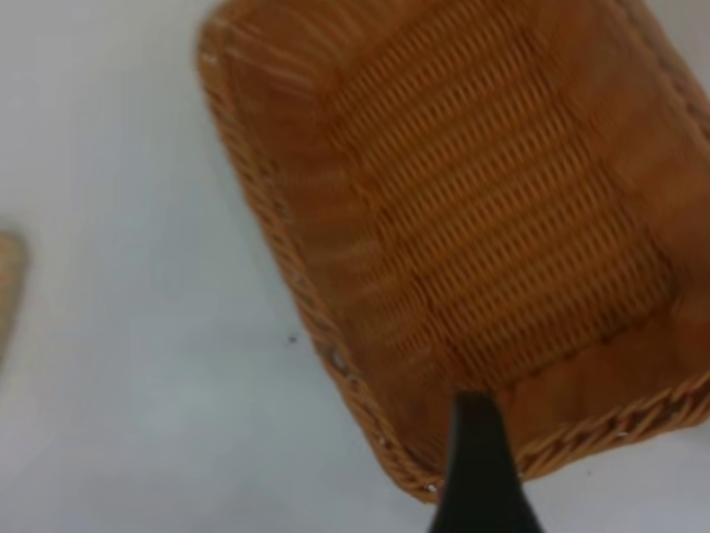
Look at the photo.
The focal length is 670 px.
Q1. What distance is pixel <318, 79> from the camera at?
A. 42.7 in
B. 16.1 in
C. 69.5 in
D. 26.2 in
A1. B

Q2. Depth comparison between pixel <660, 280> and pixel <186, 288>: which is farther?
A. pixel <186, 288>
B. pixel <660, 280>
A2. A

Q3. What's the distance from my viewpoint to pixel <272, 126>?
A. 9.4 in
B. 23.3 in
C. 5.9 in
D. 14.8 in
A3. D

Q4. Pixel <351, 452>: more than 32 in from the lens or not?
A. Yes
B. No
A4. B

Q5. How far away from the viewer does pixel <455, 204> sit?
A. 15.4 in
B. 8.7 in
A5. A

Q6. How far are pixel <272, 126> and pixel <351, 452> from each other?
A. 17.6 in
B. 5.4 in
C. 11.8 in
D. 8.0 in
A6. D

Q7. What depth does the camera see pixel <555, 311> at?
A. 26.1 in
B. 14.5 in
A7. B

